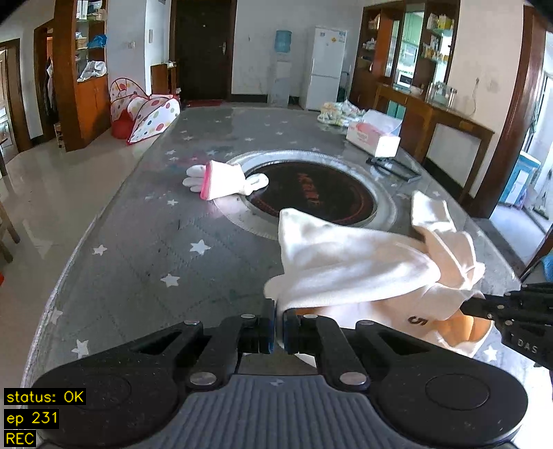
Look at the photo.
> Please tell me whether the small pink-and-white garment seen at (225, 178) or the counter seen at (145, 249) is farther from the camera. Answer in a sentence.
The small pink-and-white garment is deeper.
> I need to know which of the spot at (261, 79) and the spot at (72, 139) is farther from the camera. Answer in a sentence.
The spot at (261, 79) is the farther one.
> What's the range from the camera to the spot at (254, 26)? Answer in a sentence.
I'd say 2.92 metres.
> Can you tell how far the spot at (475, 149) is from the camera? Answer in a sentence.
I'd say 1.62 metres.
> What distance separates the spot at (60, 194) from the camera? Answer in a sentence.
The camera is 1.53 metres from the spot at (60, 194).
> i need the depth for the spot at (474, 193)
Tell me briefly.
Roughly 1.71 metres from the viewpoint.
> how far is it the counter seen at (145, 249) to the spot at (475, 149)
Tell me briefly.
Looks like 2.42 metres.
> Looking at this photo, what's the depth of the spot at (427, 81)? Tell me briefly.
2.15 metres.
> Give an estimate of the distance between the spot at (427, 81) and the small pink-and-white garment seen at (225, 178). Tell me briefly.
Looks like 3.08 metres.
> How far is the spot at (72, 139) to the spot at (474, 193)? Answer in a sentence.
My estimate is 4.22 metres.
